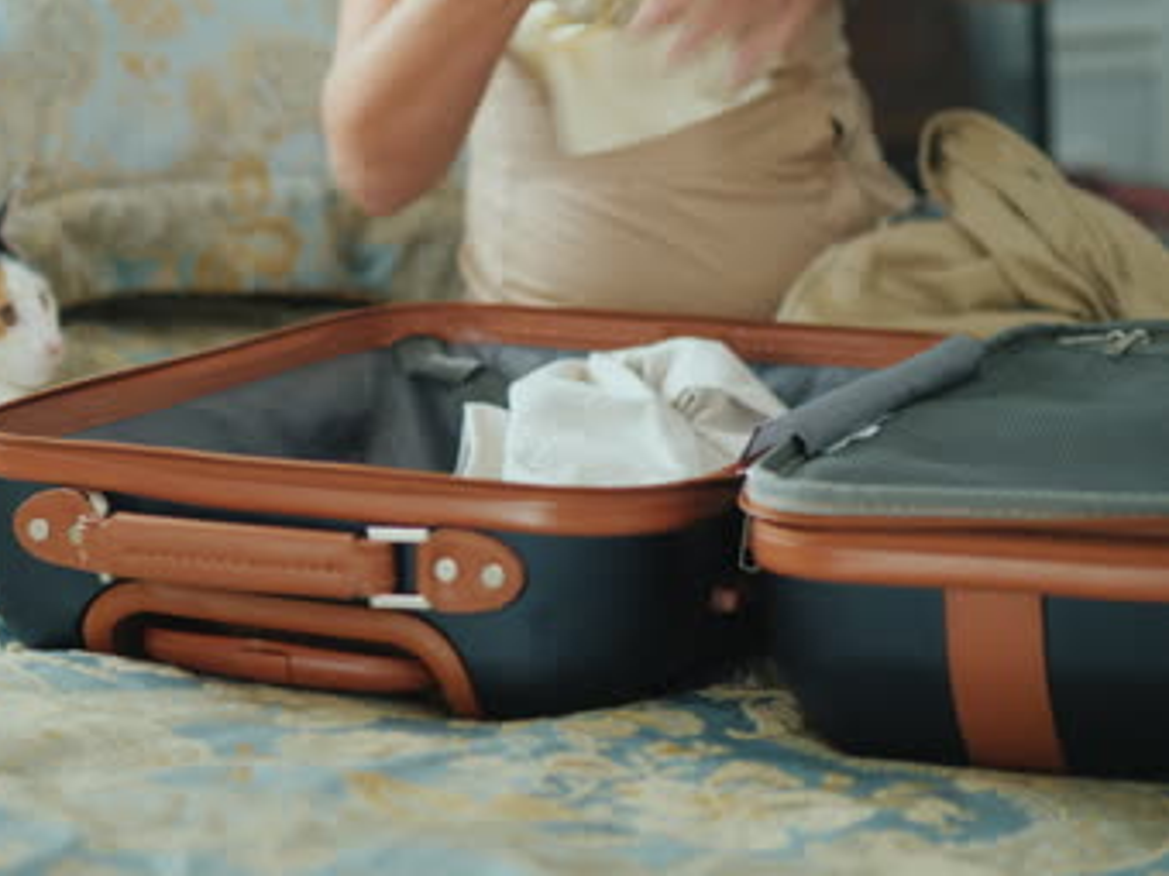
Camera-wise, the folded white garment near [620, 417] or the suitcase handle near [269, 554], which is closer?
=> I'd say the suitcase handle.
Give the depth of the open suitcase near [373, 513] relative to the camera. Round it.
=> Roughly 121 centimetres from the viewpoint.
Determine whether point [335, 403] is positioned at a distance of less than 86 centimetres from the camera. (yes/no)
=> No.
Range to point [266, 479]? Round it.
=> It's 123 centimetres away.
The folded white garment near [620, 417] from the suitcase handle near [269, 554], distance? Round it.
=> About 28 centimetres apart.
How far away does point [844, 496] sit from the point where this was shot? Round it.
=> Close to 113 centimetres.
